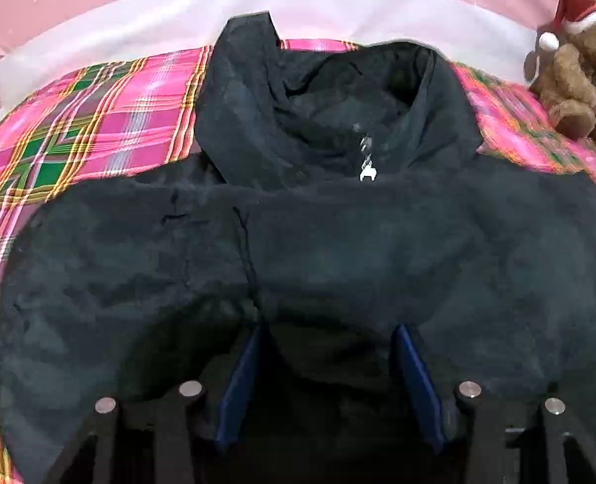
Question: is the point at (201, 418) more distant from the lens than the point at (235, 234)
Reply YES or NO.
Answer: NO

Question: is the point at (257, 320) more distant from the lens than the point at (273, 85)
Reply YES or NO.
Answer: NO

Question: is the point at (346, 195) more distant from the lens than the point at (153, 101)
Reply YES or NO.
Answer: NO

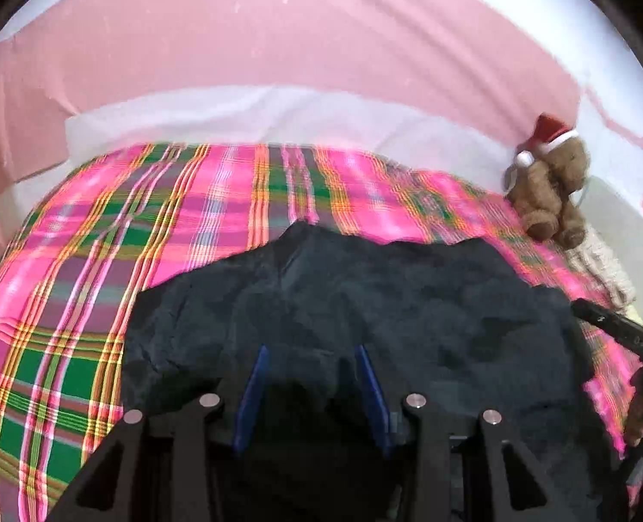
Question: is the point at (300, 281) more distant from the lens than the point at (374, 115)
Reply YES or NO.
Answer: NO

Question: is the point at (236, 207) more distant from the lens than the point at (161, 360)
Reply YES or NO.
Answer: YES

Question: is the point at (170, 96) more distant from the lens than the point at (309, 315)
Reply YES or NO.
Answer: YES

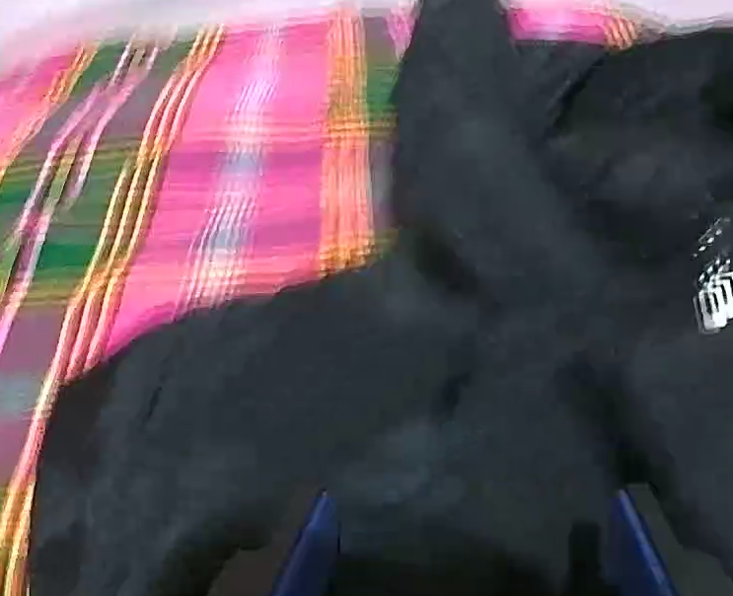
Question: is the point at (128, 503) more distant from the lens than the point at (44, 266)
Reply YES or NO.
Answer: NO

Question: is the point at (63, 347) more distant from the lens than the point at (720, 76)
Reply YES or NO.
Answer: NO

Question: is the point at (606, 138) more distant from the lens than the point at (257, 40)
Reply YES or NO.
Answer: NO

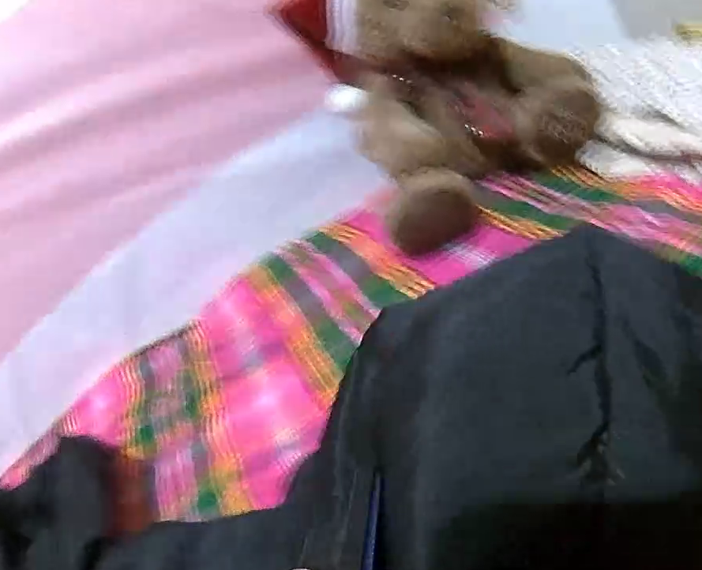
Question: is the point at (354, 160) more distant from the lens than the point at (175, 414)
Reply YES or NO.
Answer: YES

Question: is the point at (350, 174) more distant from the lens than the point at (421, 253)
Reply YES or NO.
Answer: YES

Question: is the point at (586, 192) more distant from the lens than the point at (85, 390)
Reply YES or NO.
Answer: NO

